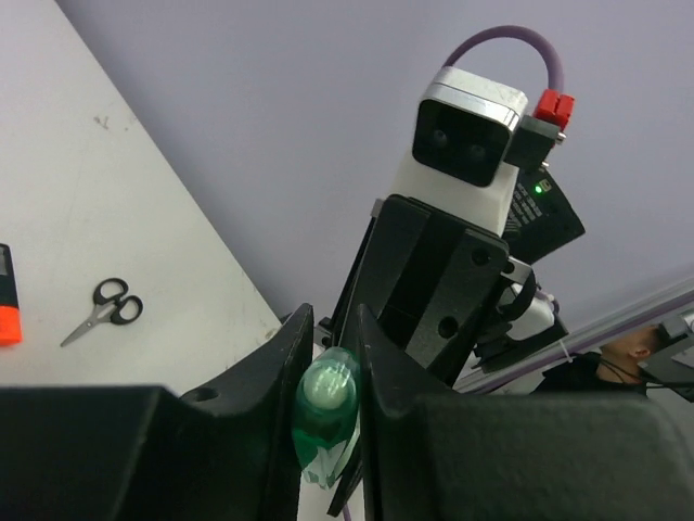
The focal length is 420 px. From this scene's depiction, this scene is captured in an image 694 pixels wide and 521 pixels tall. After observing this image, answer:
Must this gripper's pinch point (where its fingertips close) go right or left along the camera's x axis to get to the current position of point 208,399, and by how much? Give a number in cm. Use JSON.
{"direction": "left", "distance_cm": 1.7}

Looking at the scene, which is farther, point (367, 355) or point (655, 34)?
point (655, 34)

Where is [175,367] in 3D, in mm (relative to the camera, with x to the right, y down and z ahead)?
(-226, 131, 533)

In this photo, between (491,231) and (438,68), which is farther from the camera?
(438,68)

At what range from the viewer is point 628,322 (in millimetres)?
710

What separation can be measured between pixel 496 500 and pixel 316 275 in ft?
2.586

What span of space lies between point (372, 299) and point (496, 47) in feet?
2.000

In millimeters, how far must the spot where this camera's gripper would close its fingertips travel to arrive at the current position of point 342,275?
655

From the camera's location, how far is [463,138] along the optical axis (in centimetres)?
18.0

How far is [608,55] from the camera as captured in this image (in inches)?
24.47

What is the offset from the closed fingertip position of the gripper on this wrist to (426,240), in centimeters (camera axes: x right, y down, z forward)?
(4.1, -3.5, 4.3)

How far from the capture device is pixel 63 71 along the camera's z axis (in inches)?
24.92

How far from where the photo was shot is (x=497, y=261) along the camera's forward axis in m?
0.178

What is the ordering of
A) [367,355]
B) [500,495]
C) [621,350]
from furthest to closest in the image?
[621,350]
[367,355]
[500,495]

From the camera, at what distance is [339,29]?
2.248ft

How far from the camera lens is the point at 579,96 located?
645 millimetres

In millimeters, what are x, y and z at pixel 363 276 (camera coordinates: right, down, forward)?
(4, 5, 187)

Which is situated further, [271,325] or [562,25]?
[271,325]

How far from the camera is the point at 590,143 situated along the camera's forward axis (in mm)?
661

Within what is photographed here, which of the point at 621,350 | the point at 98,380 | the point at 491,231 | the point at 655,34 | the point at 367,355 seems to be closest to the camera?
the point at 367,355

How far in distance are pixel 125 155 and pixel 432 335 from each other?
25.68 inches

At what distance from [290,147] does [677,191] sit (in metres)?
0.636

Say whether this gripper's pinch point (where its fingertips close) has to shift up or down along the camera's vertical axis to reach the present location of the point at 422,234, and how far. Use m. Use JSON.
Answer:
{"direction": "up", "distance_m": 0.037}

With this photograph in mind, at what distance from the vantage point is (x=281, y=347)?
104 mm

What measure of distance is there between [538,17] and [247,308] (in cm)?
65.3

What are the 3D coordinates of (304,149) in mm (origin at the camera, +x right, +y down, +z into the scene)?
(-88, -203, 749)

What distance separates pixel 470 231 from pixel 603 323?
0.674 metres
